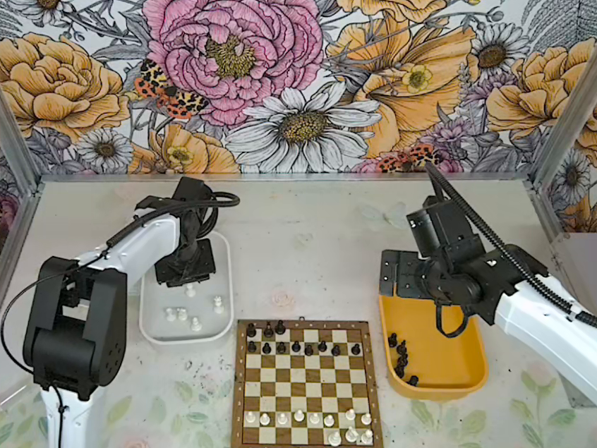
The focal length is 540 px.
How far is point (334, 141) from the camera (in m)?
1.22
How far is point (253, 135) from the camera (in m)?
1.20
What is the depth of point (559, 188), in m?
1.23
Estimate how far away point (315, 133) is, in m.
1.20
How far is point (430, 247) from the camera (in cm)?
66.0
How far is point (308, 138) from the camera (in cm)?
121.2
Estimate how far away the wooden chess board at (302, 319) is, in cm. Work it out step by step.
Real span ≈ 23.2 cm
Edge pixels: (238, 319), (365, 319)
Apparent span = 365 - 238 = 127 px
Distance = focal length * real span / apparent span = 540 * 23.2 / 127 = 98.6 cm
